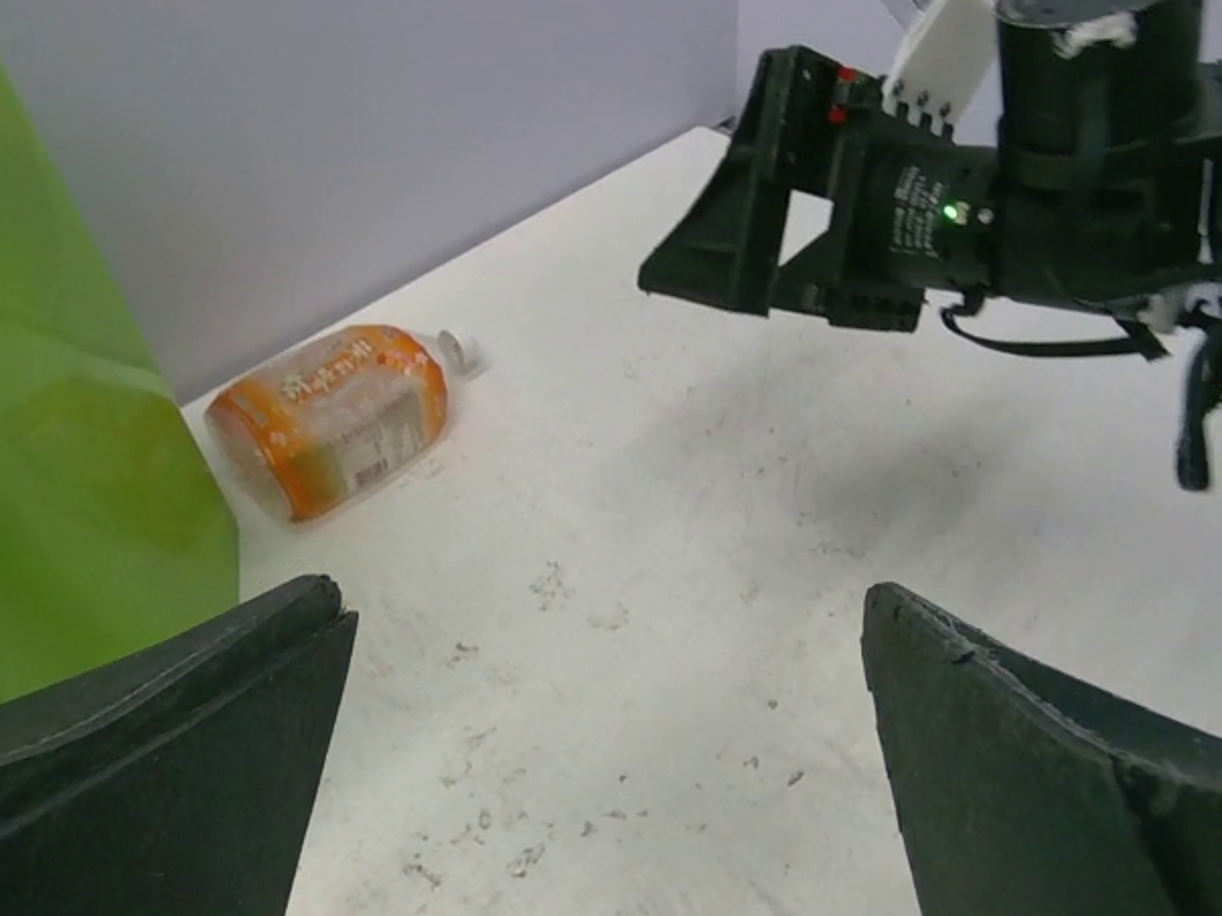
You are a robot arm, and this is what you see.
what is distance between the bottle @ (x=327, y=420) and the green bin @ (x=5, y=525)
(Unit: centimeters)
Roughly 28.1 centimeters.
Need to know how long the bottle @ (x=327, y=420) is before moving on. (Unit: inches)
Roughly 7.7 inches.
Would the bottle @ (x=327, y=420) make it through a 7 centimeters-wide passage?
Nope.
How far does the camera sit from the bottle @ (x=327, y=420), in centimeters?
Roughly 58.5 centimeters.
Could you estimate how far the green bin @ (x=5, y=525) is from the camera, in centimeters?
Roughly 31.2 centimeters.
